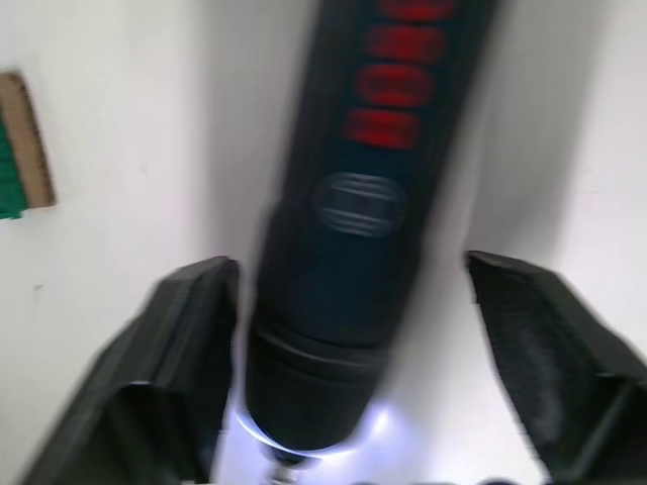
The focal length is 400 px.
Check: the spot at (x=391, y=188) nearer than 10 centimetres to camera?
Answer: Yes.
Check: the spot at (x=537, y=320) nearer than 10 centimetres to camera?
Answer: Yes.
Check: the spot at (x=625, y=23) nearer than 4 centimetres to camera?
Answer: No.
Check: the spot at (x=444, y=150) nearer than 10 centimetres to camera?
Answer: Yes.
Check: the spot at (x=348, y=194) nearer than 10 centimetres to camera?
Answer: Yes.
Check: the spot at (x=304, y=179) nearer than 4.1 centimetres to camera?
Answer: No.
